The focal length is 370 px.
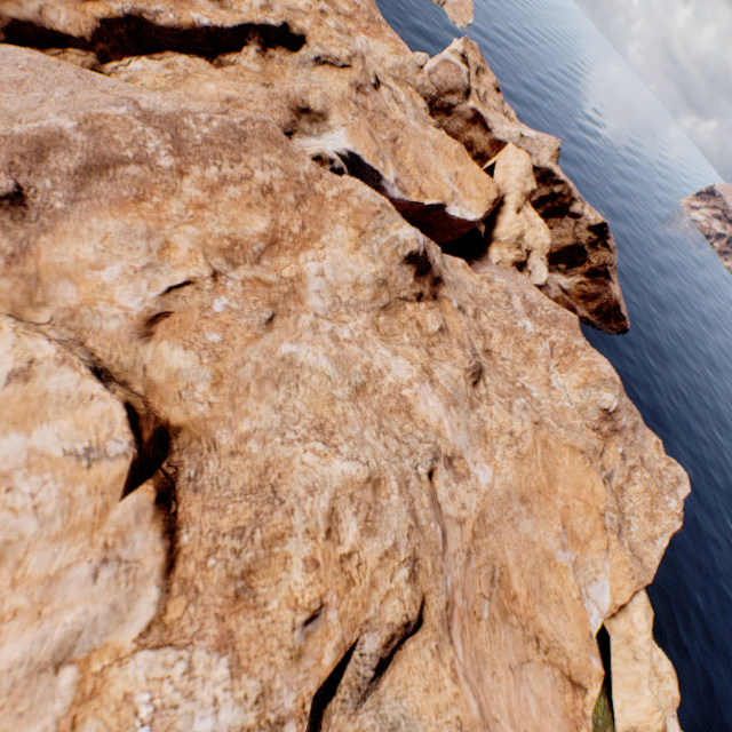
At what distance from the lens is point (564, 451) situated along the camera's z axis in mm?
22719

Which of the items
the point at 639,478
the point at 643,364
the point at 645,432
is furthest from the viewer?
the point at 643,364

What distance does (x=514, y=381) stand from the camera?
26891mm

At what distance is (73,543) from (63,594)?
120 centimetres

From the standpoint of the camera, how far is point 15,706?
339 inches

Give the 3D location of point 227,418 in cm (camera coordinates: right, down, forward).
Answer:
(-547, 205, 1441)

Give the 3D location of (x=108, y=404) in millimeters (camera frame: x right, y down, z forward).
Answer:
(-8264, 1228, 11727)

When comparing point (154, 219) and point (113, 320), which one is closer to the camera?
point (113, 320)

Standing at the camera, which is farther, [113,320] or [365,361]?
[365,361]

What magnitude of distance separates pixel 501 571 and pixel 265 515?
12.7m

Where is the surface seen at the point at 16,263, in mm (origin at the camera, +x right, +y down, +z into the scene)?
(-12336, -3614, 12922)

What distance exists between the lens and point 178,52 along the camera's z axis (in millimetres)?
24500

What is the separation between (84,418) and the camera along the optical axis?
11.3 meters

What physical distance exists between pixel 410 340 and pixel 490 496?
9812 mm

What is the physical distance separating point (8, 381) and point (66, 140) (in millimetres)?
10509

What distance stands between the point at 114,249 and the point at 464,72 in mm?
51989

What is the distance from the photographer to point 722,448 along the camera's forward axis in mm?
67500

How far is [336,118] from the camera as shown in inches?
1032

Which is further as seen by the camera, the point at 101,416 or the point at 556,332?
the point at 556,332

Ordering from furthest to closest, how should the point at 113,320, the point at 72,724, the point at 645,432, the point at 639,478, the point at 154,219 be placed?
the point at 645,432
the point at 639,478
the point at 154,219
the point at 113,320
the point at 72,724

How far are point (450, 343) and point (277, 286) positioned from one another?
461 inches

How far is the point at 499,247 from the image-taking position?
4244cm

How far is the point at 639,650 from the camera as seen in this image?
95.7 feet
